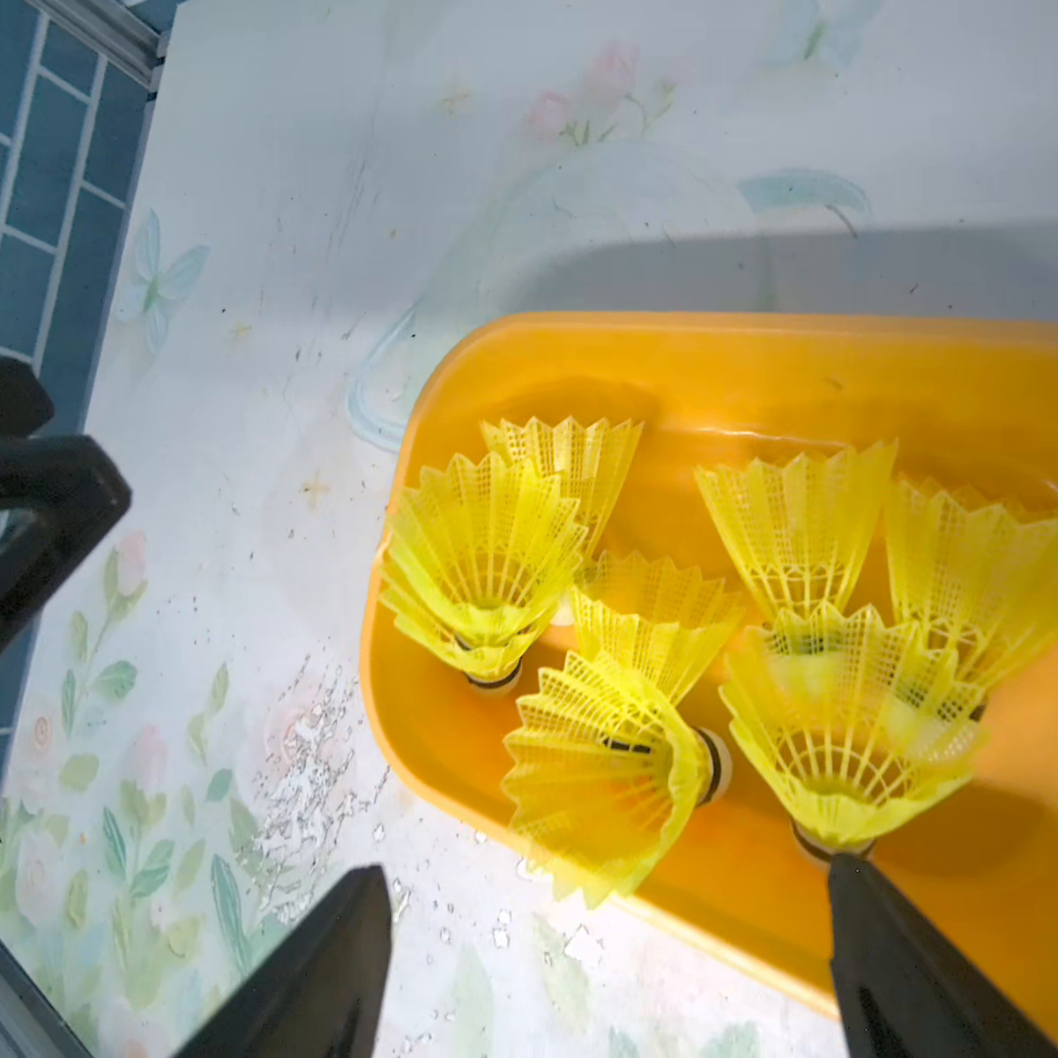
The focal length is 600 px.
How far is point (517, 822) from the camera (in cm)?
18.6
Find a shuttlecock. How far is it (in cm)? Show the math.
Location: (798, 512)
Edges: (795, 456), (817, 606)
Span in pixels = sqrt((817 - 795)^2 + (606 - 456)^2) = 152 px
Physical span ≈ 4.6 cm
Distance = focal length * physical span / span in pixels = 600 * 4.6 / 152 = 18.2 cm
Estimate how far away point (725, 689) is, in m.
0.177
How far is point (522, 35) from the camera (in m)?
0.320
